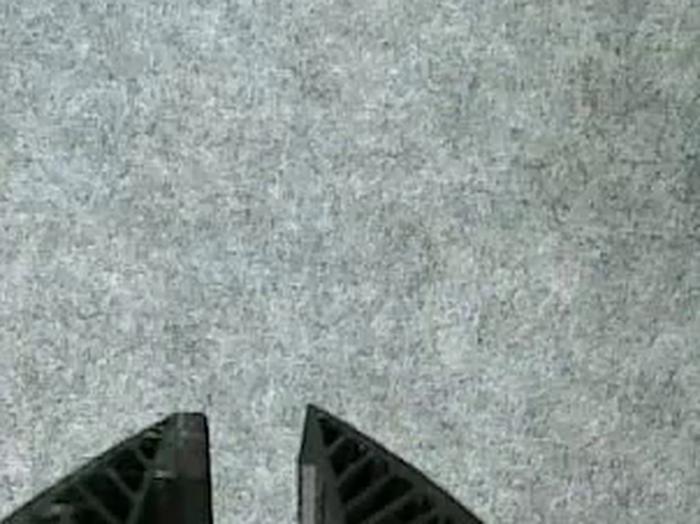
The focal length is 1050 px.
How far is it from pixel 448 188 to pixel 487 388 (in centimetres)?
5.2

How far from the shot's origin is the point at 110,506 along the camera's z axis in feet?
0.379

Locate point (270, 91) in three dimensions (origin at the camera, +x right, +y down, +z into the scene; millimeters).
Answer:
(-19, -41, 251)

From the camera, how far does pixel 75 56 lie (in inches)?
9.65

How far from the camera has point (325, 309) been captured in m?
0.262

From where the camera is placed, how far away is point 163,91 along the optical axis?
249 millimetres

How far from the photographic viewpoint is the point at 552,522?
277mm

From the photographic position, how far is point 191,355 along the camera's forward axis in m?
0.261

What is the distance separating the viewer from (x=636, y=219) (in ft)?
0.870

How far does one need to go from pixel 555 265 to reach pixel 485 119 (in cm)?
4.0

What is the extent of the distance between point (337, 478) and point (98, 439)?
0.511 feet

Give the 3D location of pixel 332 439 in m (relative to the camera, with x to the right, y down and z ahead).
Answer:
(-0.002, 0.022, 0.132)

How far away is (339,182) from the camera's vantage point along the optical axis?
0.257m

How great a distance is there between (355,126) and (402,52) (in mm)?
20

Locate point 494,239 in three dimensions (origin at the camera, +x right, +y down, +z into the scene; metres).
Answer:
(0.035, -0.005, 0.263)

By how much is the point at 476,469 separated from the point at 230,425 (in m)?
0.064

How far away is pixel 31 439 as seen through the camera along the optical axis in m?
0.260
